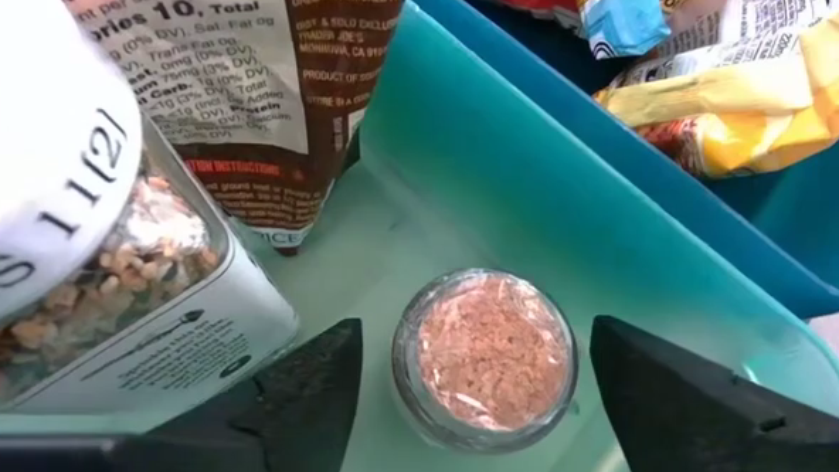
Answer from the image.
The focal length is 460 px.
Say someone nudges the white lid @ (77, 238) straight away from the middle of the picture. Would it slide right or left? Left.
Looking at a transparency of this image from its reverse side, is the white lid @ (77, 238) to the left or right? Right.
